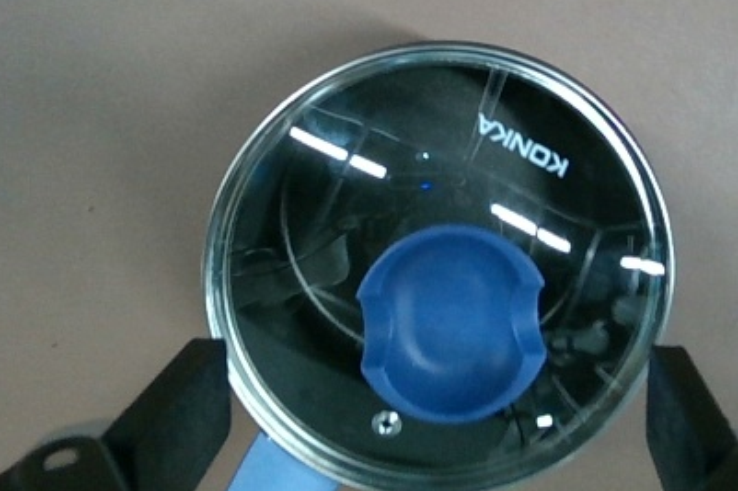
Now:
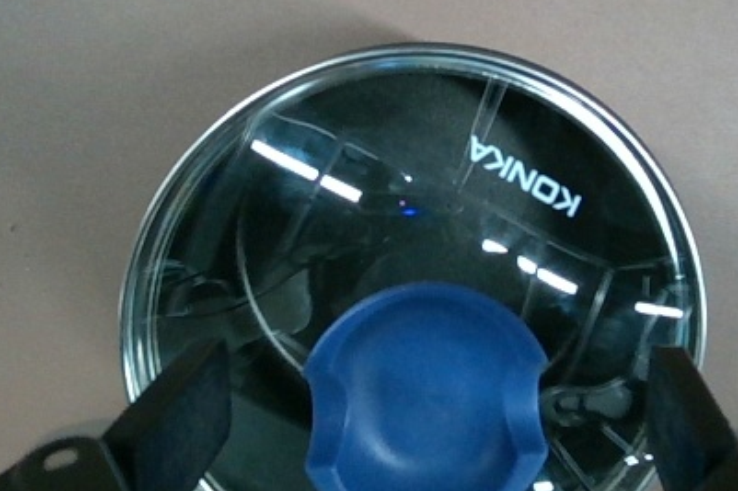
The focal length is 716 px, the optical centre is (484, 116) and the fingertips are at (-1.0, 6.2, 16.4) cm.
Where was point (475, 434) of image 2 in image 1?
[490, 342]
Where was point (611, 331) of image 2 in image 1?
[599, 284]
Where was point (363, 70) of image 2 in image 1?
[384, 66]
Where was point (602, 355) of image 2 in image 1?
[591, 305]
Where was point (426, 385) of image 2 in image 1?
[451, 304]
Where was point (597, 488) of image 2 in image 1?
[582, 411]
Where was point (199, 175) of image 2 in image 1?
[254, 164]
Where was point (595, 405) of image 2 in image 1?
[581, 344]
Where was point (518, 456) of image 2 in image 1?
[523, 358]
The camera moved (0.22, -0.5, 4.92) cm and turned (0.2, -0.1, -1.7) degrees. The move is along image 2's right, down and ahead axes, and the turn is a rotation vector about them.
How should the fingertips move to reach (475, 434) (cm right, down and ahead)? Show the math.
Same point in image 1: (490, 342)
Lens distortion: small
Without the rotation = (490, 342) rotated by (-0.2, 0.1, 1.7) degrees = (485, 345)
Shift in y = 345 - 434 = -89 px
Pixels from centre = 345 - 116 = 229 px
Depth = (focal length * move down - pixels from centre * move ahead) / shift = (716 * (-0.5) - 229 * 4.92) / (-89) = (-358 - 1126.68) / (-89) = -1484.68 / (-89) = 16.7 cm
Right of the camera = (x - centre x) * depth / focal length = (475 - 484) * 16.7 / 716 = -0.2 cm
Down from the camera = (y - centre y) * depth / focal length = (434 - 116) * 16.7 / 716 = 7.4 cm
Offset = (right, down, depth) - fingertips = (-0.2, 7.4, 16.7) - (-1.0, 6.2, 16.4) = (0.8, 1.2, 0.3) cm
Between the fingers? maybe
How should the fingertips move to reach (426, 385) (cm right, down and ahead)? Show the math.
Same point in image 1: (451, 304)
Lens distortion: small
Without the rotation = (451, 304) rotated by (-0.2, 0.1, 1.7) degrees = (447, 306)
Shift in y = 306 - 385 = -79 px
Pixels from centre = 306 - 116 = 190 px
Depth = (focal length * move down - pixels from centre * move ahead) / shift = (716 * (-0.5) - 190 * 4.92) / (-79) = (-358 - 934.8) / (-79) = -1292.8 / (-79) = 16.4 cm
Right of the camera = (x - centre x) * depth / focal length = (426 - 484) * 16.4 / 716 = -1.3 cm
Down from the camera = (y - centre y) * depth / focal length = (385 - 116) * 16.4 / 716 = 6.2 cm
Offset = (right, down, depth) - fingertips = (-1.3, 6.2, 16.4) - (-1.0, 6.2, 16.4) = (-0.3, 0.0, 0.0) cm
Between the fingers? yes
